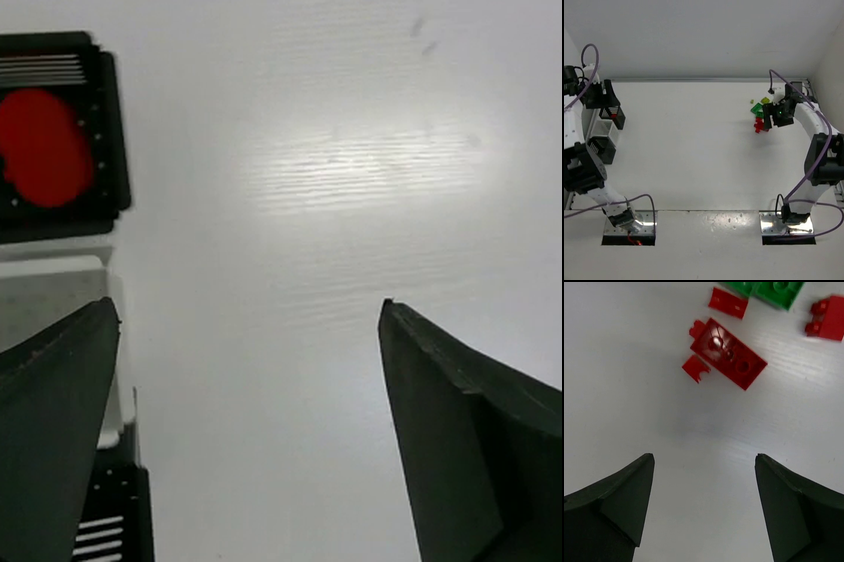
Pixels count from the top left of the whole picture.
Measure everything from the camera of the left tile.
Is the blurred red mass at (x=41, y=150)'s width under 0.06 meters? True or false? True.
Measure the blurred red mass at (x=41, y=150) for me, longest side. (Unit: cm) 6.1
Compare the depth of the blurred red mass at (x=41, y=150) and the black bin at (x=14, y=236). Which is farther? blurred red mass
